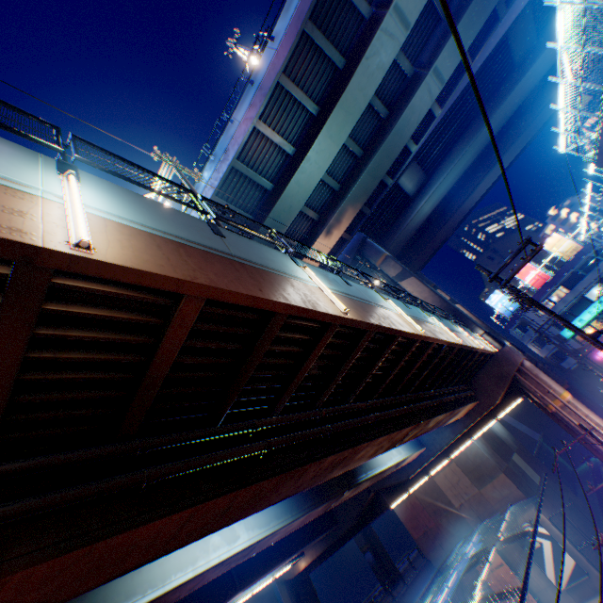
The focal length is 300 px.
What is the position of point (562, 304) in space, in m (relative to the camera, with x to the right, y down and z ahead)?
(38.67, 0.49, 44.59)

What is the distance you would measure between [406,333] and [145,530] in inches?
316

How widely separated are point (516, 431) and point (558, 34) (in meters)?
77.5

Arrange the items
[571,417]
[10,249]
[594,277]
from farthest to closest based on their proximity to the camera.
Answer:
[594,277]
[571,417]
[10,249]

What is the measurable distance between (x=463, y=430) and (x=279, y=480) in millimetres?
20070

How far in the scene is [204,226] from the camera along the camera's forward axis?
6.05 meters

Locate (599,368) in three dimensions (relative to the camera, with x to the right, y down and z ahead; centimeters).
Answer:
(4058, 917, 4103)

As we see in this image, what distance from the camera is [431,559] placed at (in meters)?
30.8

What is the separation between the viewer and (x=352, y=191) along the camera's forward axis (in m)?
23.4

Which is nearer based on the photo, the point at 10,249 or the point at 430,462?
the point at 10,249

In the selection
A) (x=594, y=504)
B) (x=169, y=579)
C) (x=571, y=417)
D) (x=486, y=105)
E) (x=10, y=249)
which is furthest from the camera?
(x=594, y=504)

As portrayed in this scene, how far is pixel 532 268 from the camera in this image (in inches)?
1934

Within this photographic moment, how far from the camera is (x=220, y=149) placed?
19562 millimetres

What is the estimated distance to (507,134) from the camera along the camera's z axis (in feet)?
110

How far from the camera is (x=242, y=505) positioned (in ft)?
22.3

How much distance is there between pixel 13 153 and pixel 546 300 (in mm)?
58909

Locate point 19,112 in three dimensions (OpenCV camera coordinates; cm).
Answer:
(-449, -301, 480)

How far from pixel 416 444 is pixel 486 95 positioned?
32088 mm

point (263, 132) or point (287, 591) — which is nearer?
point (263, 132)

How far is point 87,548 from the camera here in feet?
13.4

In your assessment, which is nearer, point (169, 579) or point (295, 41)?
point (169, 579)

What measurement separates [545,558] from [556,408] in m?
15.9

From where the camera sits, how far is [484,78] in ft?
89.2
